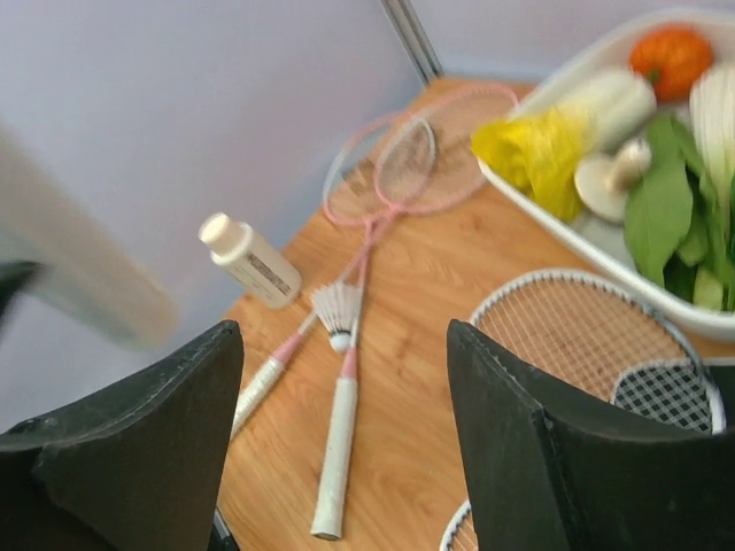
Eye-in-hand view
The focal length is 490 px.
[request] Can you tell if the point at (128, 268) is closer to the camera than the point at (292, 222)?
[reply] Yes
[request] Can you tell if the point at (131, 37) is closer to the camera than the point at (177, 195)?
[reply] Yes
[request] Estimate the distance from the camera to the point at (422, 138). (Unit: centimeters) Leave out the unit.
[reply] 76.5
[request] what depth is the point at (480, 341) at
(Unit: centimeters) Leave out the unit.
[reply] 12.1
[request] Measure the straight-line distance from the point at (480, 341) to the point at (177, 195). (Unit: centimeters) Leave out the unit.
[reply] 69.4
